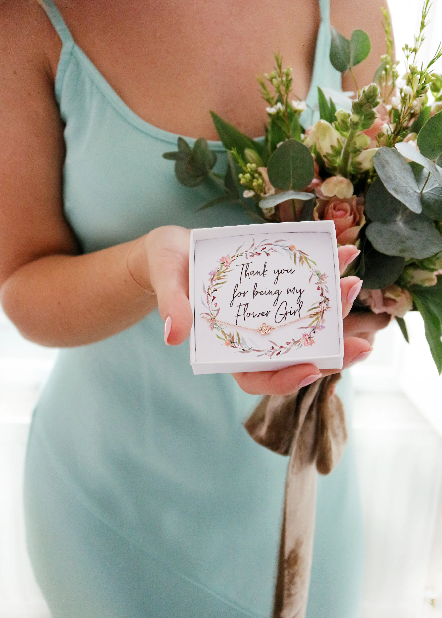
Ignore everything else; how wide is the white gift box? Measure in centimeters. Roughly is fine. Digits only. 9
